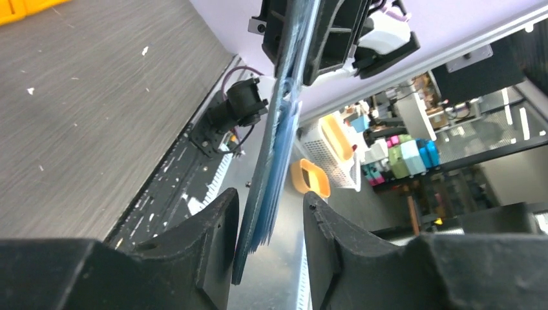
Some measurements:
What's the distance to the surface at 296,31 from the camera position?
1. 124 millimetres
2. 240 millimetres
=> 1. 124 millimetres
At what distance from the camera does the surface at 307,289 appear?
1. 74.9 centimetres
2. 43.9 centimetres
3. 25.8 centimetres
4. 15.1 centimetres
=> 1. 74.9 centimetres
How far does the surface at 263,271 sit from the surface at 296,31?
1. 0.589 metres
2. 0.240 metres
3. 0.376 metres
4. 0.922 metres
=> 1. 0.589 metres
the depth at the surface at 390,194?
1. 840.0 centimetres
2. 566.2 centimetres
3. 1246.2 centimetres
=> 2. 566.2 centimetres
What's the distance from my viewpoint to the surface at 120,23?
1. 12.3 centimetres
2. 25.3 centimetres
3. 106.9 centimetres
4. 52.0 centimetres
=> 4. 52.0 centimetres
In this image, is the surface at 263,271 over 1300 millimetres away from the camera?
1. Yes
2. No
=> 2. No
